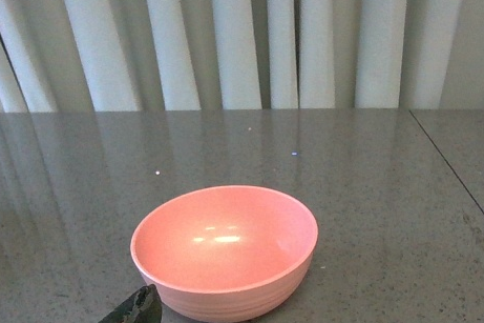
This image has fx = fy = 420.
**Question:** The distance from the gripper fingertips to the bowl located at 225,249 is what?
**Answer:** 0.273 metres.

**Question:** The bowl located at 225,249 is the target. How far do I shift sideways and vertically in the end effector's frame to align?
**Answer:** Left by 0.059 metres, down by 0.151 metres.

